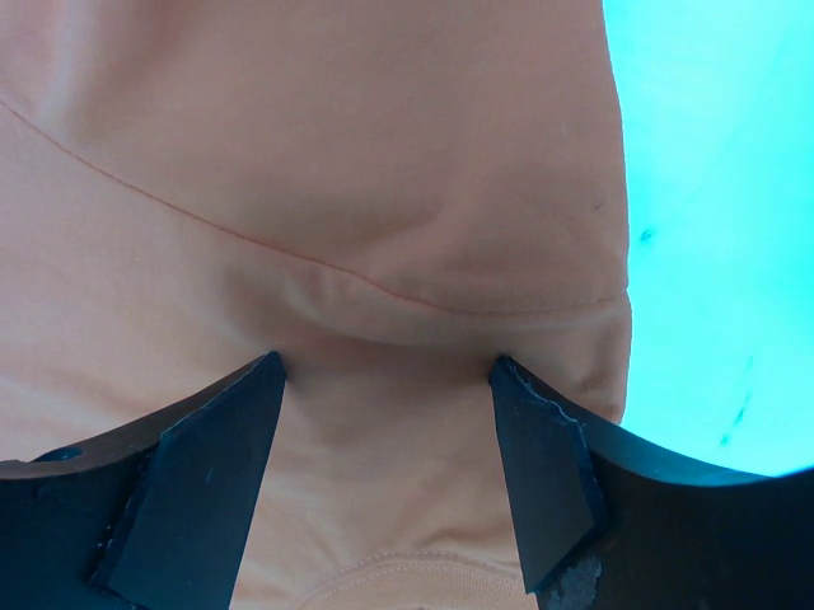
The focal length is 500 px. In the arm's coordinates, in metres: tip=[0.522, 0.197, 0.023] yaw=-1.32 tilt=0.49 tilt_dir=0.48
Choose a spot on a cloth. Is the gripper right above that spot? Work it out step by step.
Cloth: pixel (372, 191)
Where the gripper would land: (386, 367)
Offset right in the image ≈ -0.002 m
Offset up in the image ≈ 0.053 m
Image right, in the arm's axes = (cos(yaw), sin(yaw)) = (cos(-1.32), sin(-1.32)) = (0.248, -0.969)
Image up, in the arm's axes = (-sin(yaw), cos(yaw)) = (0.969, 0.248)
Move = offset right × image right + offset up × image up = -0.002 × (0.248, -0.969) + 0.053 × (0.969, 0.248) = (0.051, 0.015) m
New position = tip + move = (0.522, 0.197) + (0.051, 0.015) = (0.573, 0.212) m
Distance to move = √(0.051² + 0.015²) = 0.053 m
Lined up (within 0.02 m)? 0.053 ≥ 0.02, so no
